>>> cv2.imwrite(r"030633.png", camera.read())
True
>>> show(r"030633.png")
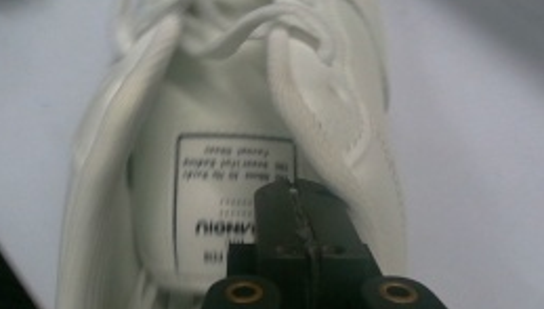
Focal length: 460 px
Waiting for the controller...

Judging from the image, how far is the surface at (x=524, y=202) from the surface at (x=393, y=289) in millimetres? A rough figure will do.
146 mm
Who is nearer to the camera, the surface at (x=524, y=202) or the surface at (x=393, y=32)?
The surface at (x=524, y=202)
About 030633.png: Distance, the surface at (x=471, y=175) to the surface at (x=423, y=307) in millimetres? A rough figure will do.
146 mm
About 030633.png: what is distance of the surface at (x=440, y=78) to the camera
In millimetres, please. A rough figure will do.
220 mm
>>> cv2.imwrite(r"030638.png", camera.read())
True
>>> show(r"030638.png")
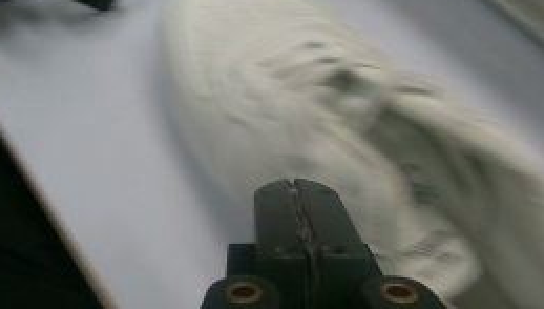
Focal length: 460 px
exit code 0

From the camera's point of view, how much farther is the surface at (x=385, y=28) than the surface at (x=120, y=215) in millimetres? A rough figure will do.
54 mm
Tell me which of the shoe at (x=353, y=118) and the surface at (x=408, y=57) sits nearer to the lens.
The shoe at (x=353, y=118)
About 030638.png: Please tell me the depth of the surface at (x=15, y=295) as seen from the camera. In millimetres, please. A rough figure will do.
292 mm
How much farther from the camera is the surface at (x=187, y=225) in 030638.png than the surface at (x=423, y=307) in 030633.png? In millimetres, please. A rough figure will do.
165 mm
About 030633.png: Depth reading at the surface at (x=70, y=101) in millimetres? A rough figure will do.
224 mm
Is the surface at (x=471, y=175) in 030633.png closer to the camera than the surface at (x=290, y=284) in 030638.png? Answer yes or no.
No
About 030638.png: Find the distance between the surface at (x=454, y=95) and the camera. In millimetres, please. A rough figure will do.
266 mm
